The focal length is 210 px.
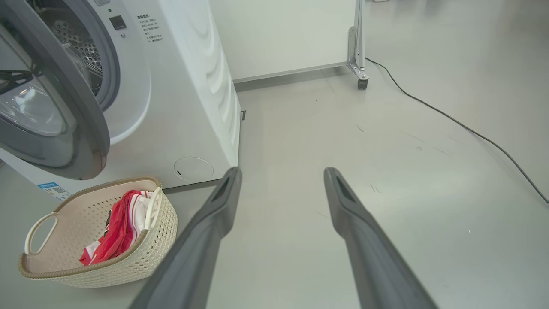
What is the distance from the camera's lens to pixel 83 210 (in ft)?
1.862

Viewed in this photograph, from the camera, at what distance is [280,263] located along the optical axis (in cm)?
49.4

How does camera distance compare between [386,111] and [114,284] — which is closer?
[114,284]

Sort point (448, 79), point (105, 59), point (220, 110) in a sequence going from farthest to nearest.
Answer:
point (448, 79) → point (220, 110) → point (105, 59)

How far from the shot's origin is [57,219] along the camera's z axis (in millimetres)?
516

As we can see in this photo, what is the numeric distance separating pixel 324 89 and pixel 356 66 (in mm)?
200

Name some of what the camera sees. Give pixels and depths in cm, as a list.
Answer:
- cream basket (163, 231): 49.4 cm
- white washing machine (185, 86): 45.8 cm
- door (73, 116): 30.0 cm
- wheeled metal frame leg (358, 46): 102.6 cm

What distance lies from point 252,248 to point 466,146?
715 mm

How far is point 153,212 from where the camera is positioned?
1.559 ft

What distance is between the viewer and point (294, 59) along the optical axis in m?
1.053

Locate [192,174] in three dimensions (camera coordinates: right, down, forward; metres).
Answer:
(-0.245, 0.013, 0.648)

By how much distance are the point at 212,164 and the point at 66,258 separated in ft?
1.414

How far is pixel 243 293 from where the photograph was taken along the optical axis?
1.509 feet

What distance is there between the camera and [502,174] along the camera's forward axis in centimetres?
53.7

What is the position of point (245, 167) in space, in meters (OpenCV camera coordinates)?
(-0.095, -0.010, 0.749)

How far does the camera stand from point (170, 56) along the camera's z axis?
41.3 centimetres

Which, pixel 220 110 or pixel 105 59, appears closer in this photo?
pixel 105 59

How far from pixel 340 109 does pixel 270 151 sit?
37.4 cm
